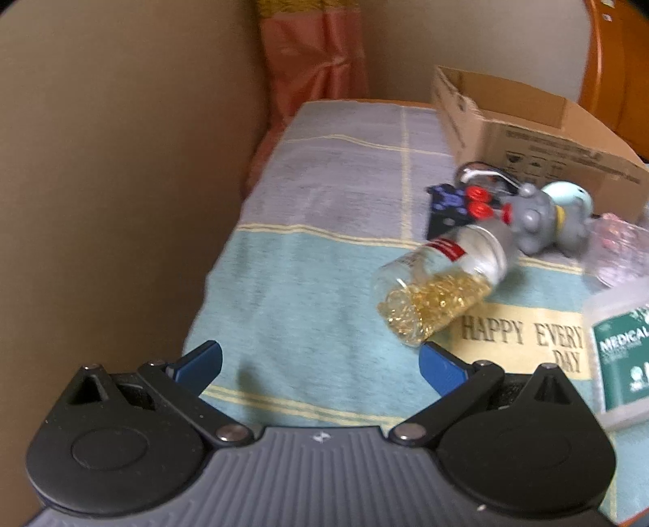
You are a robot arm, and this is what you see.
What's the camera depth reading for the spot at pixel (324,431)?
60 mm.
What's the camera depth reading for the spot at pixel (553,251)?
193 mm.
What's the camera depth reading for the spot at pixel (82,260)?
285 mm.
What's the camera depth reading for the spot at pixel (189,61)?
373 mm.
